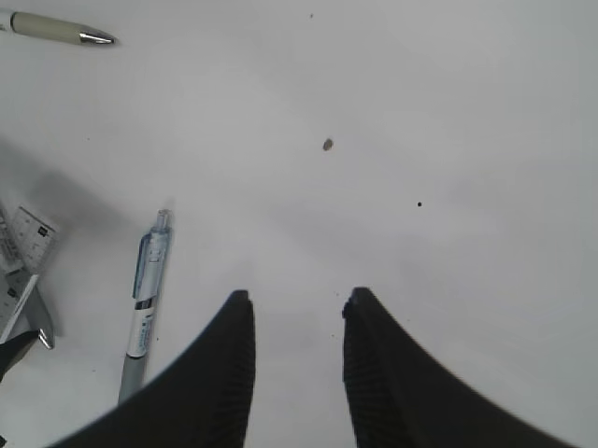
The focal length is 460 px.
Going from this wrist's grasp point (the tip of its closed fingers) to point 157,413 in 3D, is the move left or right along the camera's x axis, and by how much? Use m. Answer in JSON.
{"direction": "left", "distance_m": 0.020}

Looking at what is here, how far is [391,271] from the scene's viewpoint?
10.86 inches

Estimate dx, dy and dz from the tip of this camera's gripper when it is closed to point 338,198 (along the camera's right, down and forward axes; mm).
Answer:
(23, -30, 149)

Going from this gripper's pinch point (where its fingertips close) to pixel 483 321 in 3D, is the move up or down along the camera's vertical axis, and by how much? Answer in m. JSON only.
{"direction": "down", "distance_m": 0.044}

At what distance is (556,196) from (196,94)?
0.695ft

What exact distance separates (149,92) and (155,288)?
4.63 inches

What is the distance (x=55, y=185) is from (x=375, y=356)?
10.19 inches

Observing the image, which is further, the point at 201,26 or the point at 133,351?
the point at 133,351

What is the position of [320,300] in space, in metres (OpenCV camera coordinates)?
(0.012, 0.058, 0.283)

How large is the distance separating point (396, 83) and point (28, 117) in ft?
0.709

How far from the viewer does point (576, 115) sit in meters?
0.250

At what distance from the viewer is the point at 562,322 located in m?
0.274

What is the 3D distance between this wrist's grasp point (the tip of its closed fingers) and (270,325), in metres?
0.176

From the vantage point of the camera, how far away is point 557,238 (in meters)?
0.264

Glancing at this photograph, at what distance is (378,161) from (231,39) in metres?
0.108

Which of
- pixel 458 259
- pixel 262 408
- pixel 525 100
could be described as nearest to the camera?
pixel 525 100

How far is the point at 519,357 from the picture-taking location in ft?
0.919

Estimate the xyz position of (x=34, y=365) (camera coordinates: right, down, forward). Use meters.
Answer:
(-0.177, 0.106, 0.307)

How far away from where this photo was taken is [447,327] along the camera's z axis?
280 millimetres

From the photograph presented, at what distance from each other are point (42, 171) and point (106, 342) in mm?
115

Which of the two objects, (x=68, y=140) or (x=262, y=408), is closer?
(x=68, y=140)

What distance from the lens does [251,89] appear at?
0.857 ft

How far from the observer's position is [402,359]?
8.3cm

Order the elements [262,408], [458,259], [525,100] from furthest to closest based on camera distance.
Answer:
[262,408] → [458,259] → [525,100]

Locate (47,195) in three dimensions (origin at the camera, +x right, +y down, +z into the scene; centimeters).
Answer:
(-15.6, -0.6, 28.3)

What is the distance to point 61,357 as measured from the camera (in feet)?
0.999
